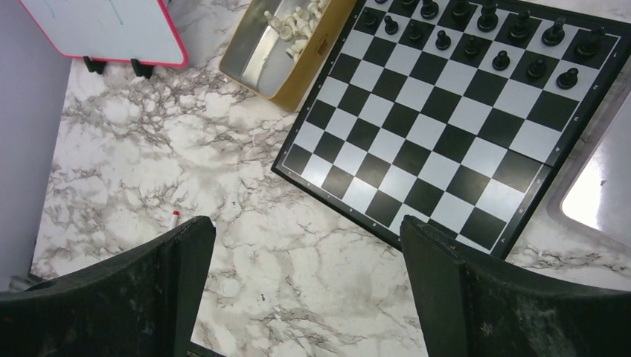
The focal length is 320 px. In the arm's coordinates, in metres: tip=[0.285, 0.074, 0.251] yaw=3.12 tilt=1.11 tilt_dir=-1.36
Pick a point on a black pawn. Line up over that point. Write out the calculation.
Black pawn: pixel (502, 59)
Going straight down, the gripper lands at: (403, 232)
Error right in the picture ~ 0.111 m
Error up in the picture ~ 0.163 m
Picture right, in the arm's axes = (cos(yaw), sin(yaw)) = (cos(3.12), sin(3.12)) = (-1.000, 0.022)
Picture up, in the arm's axes = (-sin(yaw), cos(yaw)) = (-0.022, -1.000)
Move = error right * picture right + error up * picture up = 0.111 * (-1.000, 0.022) + 0.163 * (-0.022, -1.000) = (-0.115, -0.161) m
Target = tip + move = (0.285, 0.074) + (-0.115, -0.161) = (0.170, -0.087) m
Distance to move = sqrt((-0.115)**2 + (-0.161)**2) = 0.198 m
Lined up to begin with (within 0.02 m)? 0.198 >= 0.02, so no
